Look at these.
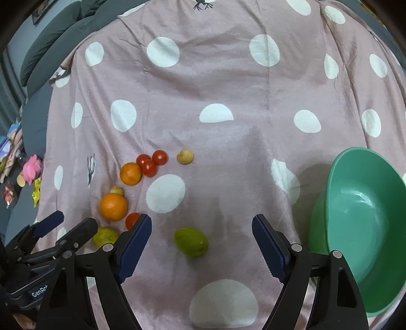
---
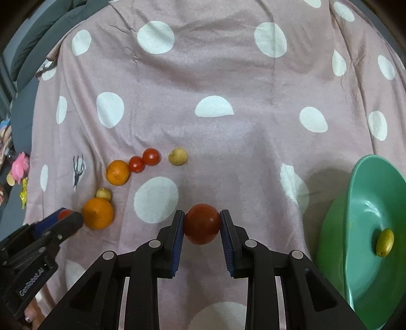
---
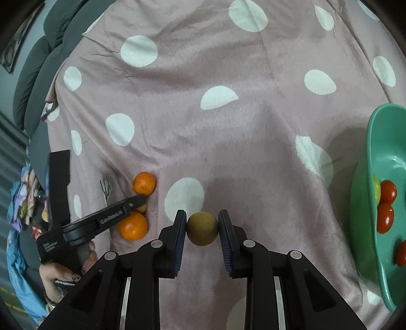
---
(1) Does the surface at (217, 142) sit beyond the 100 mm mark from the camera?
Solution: yes
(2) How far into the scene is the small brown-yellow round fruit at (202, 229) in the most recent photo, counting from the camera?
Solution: 114 mm
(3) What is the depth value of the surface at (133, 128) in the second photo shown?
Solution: 241 mm
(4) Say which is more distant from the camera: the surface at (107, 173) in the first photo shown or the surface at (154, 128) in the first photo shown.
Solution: the surface at (154, 128) in the first photo shown
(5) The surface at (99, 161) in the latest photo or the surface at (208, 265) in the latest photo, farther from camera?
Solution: the surface at (99, 161) in the latest photo
